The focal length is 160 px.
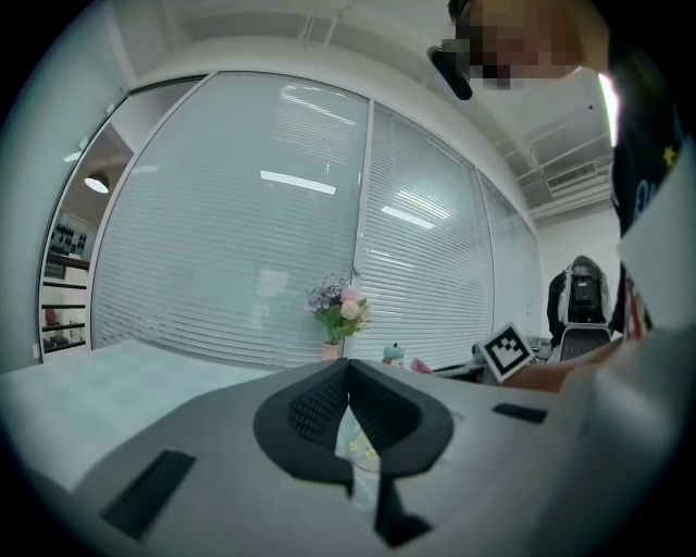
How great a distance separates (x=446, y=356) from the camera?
2.456ft

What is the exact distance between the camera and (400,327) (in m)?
0.663

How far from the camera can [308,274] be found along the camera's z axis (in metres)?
0.550

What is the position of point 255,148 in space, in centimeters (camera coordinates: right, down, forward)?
(-38.4, -53.7, 51.7)

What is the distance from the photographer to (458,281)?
82.5 cm

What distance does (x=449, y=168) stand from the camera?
0.967m

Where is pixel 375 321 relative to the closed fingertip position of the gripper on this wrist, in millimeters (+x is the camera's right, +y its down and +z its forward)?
(100, 115, 515)

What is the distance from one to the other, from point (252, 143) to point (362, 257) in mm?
679

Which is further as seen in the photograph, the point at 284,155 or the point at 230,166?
the point at 284,155

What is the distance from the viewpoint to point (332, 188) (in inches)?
24.18

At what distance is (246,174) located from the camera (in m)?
0.501

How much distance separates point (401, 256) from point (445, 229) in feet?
1.270

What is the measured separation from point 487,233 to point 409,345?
3.608 ft

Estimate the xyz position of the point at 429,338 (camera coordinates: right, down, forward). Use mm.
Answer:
(387, 290, 714)

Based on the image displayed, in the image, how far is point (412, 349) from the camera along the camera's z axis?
2.217ft

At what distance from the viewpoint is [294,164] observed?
22.37 inches

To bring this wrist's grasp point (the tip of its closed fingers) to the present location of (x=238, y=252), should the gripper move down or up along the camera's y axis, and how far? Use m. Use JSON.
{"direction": "up", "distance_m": 0.138}

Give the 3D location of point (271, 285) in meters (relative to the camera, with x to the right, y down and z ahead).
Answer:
(-0.251, 0.023, 0.507)

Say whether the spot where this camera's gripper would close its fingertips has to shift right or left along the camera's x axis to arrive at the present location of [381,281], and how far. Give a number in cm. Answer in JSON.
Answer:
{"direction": "right", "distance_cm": 12.4}

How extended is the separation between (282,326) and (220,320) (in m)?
0.205

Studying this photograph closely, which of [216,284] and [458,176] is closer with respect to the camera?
[216,284]

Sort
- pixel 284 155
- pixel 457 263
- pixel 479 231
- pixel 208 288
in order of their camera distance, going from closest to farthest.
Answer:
pixel 208 288
pixel 284 155
pixel 457 263
pixel 479 231

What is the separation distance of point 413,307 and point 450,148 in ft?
4.515

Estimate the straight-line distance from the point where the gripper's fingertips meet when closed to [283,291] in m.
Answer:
0.465

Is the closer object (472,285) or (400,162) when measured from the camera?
(400,162)

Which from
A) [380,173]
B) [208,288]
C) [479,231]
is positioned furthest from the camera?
[479,231]

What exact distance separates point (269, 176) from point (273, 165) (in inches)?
2.27
